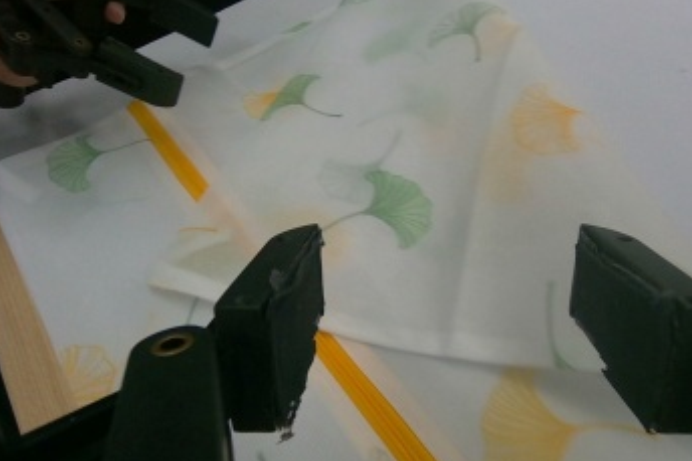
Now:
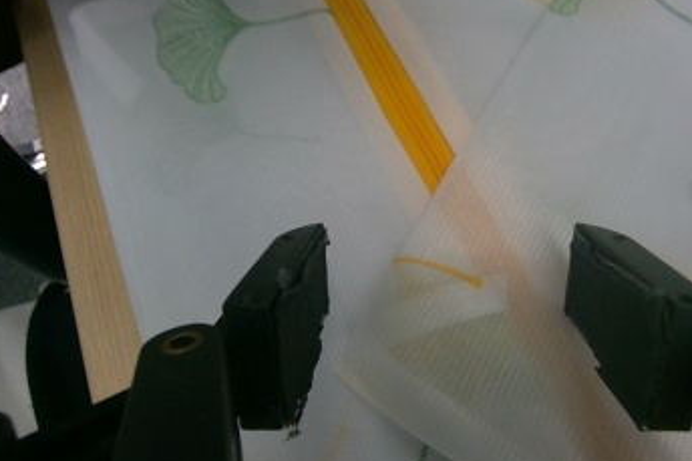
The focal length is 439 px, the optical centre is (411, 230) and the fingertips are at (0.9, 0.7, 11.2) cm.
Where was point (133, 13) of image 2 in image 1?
[34, 158]
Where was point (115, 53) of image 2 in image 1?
[22, 179]
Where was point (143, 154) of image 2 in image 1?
[40, 224]
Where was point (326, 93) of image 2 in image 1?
[146, 175]
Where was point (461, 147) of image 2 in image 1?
[212, 181]
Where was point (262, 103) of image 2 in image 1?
[111, 186]
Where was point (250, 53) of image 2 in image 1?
[104, 165]
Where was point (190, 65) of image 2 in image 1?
[68, 176]
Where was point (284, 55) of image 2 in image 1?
[123, 163]
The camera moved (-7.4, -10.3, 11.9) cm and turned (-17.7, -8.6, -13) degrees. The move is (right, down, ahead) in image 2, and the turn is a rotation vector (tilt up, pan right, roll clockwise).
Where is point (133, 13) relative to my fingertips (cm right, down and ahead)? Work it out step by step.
Same point in image 1: (34, 158)
Lens distortion: small
Without the rotation = (34, 158) rotated by (17.7, 8.6, 13) degrees = (137, -57)
Shift in y = -57 - 13 = -70 px
Pixels from centre = -57 - 230 = -287 px
Depth = (focal length * move down - pixels from centre * move ahead) / shift = (439 * (-10.3) - (-287) * 11.9) / (-70) = (-4521.7 - (-3415.3)) / (-70) = -1106.4 / (-70) = 15.8 cm
Right of the camera: about -10.2 cm
Down from the camera: about -8.0 cm
Offset = (right, down, depth) - fingertips = (-10.2, -8.0, 15.8) - (0.9, 0.7, 11.2) = (-11.1, -8.7, 4.6) cm
Between the fingers? no
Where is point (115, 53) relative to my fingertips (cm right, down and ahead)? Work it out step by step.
Same point in image 1: (22, 179)
Lens distortion: small
Without the rotation = (22, 179) rotated by (17.7, 8.6, 13) degrees = (127, -35)
Shift in y = -35 - 53 = -88 px
Pixels from centre = -35 - 230 = -265 px
Depth = (focal length * move down - pixels from centre * move ahead) / shift = (439 * (-10.3) - (-265) * 11.9) / (-88) = (-4521.7 - (-3153.5)) / (-88) = -1368.2 / (-88) = 15.5 cm
Right of the camera = (x - centre x) * depth / focal length = (115 - 411) * 15.5 / 439 = -10.5 cm
Down from the camera = (y - centre y) * depth / focal length = (53 - 230) * 15.5 / 439 = -6.2 cm
Offset = (right, down, depth) - fingertips = (-10.5, -6.2, 15.5) - (0.9, 0.7, 11.2) = (-11.4, -6.9, 4.3) cm
Between the fingers? no
